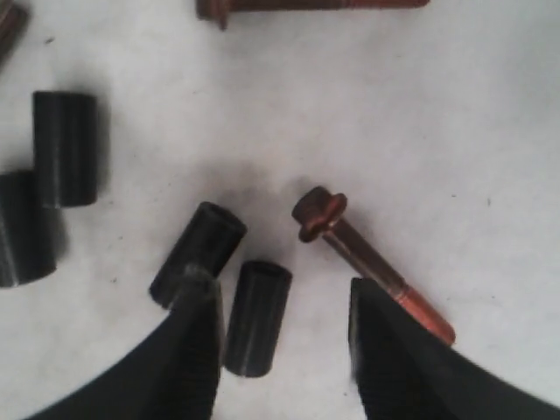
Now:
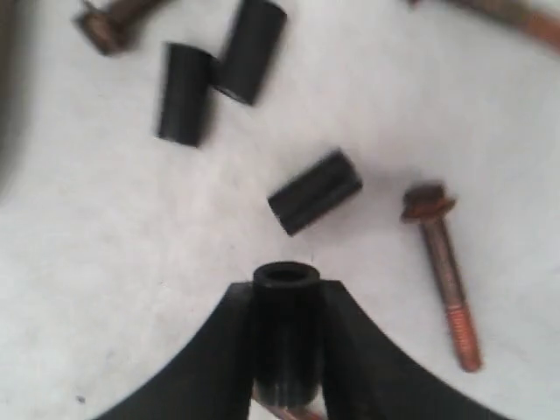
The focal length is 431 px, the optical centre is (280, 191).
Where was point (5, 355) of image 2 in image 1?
out of view
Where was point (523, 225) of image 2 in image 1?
[402, 245]
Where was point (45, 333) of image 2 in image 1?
out of view
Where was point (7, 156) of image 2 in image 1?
out of view
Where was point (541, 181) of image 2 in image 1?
[403, 206]
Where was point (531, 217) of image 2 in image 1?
[406, 237]
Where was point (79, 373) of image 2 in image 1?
out of view
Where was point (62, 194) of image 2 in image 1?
out of view
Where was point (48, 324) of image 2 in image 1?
out of view
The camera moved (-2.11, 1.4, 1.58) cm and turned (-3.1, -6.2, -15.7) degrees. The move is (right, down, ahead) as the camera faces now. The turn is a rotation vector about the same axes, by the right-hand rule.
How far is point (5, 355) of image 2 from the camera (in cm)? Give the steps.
Same point in image 1: out of view, so can't triangulate
Depth by eye ≈ 15.8 cm
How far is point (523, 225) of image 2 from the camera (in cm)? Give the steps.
Same point in image 1: (402, 245)
Lens distortion: small
Corrected for the turn = (402, 245) rotated by (3.1, 6.2, 15.7) degrees = (436, 261)
Shift in x = 436 - 523 = -87 px
Pixels from centre = 436 - 280 = 156 px
Depth = (focal length * move right - pixels from centre * move ahead) / shift = (431 * (-2.11) - 156 * 1.58) / (-87) = (-909.41 - 246.48) / (-87) = -1155.89 / (-87) = 13.3 cm
